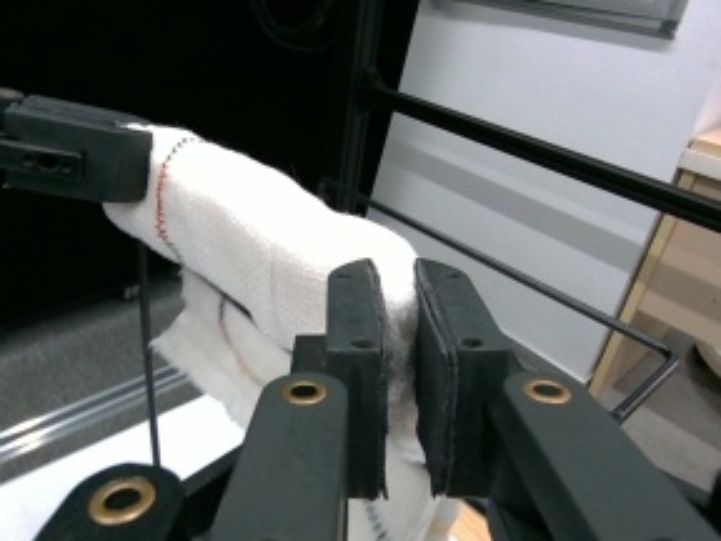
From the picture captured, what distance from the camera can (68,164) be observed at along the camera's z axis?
0.158 metres

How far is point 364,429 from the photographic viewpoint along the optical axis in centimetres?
7.9

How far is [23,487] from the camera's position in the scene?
0.400 meters

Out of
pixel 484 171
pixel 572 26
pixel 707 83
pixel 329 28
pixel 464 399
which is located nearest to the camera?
pixel 464 399

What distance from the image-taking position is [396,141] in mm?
1671

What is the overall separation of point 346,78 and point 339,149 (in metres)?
0.174

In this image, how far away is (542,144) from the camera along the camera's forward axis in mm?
1033

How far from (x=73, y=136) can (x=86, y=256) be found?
1409 millimetres

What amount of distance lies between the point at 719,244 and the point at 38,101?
131.4 cm

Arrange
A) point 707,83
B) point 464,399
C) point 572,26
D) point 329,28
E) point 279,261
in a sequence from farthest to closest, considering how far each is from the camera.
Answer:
point 329,28 → point 572,26 → point 707,83 → point 279,261 → point 464,399

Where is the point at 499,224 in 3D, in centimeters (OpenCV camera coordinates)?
(37.7, -12.6, 149.0)

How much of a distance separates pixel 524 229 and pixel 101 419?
3.847ft

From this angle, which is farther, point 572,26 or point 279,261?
point 572,26

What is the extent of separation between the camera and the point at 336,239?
12.1cm

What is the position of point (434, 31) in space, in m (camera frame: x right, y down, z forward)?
(0.196, -0.636, 1.447)

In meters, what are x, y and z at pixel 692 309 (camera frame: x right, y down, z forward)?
(0.744, 0.087, 1.233)

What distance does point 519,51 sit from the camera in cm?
130.2

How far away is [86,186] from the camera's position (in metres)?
0.164

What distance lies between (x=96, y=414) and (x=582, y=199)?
1.289 metres

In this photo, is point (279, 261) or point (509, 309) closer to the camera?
point (279, 261)

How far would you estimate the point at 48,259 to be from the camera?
1347 millimetres

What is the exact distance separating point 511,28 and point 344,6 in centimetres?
40.2

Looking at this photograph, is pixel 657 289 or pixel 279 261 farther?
pixel 657 289
